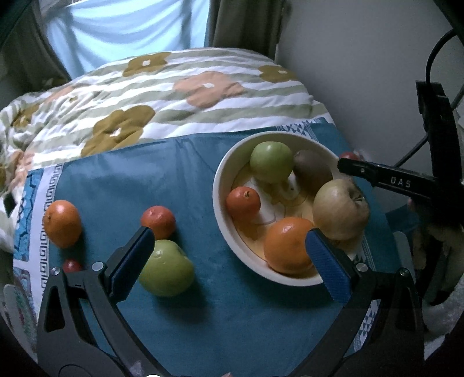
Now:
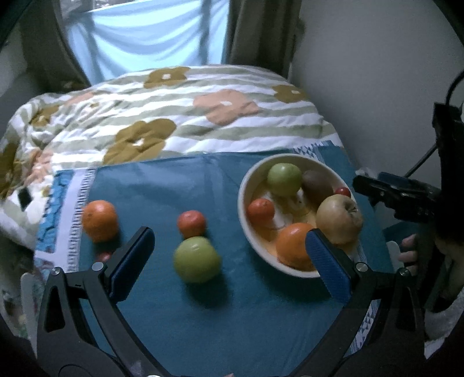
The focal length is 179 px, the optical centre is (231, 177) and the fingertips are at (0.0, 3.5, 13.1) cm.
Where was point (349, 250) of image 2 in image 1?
[352, 246]
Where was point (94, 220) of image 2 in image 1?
[54, 223]
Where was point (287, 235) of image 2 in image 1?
[278, 233]
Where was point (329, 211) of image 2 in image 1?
[330, 201]
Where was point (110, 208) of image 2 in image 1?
[70, 208]
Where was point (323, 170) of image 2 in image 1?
[319, 150]
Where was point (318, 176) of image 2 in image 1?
[313, 157]
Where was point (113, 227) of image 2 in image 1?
[75, 229]
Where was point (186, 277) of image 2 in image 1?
[154, 290]
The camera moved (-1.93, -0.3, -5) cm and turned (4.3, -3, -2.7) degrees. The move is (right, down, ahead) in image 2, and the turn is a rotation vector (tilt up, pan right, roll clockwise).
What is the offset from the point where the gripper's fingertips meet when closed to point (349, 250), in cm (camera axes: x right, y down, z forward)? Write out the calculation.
Same point in image 1: (352, 246)
Lens distortion: significant, but it mostly cancels in the depth
With the camera's turn undone = (352, 246) rotated by (-4.3, 3, 2.7) degrees = (367, 271)
Disparity in y = 271 − 250 = 21 px
Pixels from centre = 271 − 177 = 94 px
Depth = (focal length × move down − pixels from centre × move ahead) ÷ disparity = (179 × (-0.3) − 94 × (-5)) ÷ 21 = (-53.7 − (-470)) ÷ 21 = 416.3 ÷ 21 = 19.8 cm
Right of the camera ≈ 16.7 cm
Down from the camera ≈ 10.2 cm
From the fingertips = (right, down, depth) − fingertips = (16.7, 10.2, 19.8) − (0.0, 3.5, 13.1) = (16.7, 6.7, 6.7) cm
Would the fingertips close on that exact spot? no
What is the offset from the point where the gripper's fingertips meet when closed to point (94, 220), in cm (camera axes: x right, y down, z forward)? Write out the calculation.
Same point in image 1: (54, 223)
Lens distortion: too large to triangulate
Depth ≈ 17.7 cm
Right of the camera ≈ -17.7 cm
Down from the camera ≈ 5.5 cm
From the fingertips = (right, down, depth) − fingertips = (-17.7, 5.5, 17.7) − (0.0, 3.5, 13.1) = (-17.7, 2.0, 4.6) cm
Would the fingertips close on that exact spot? no
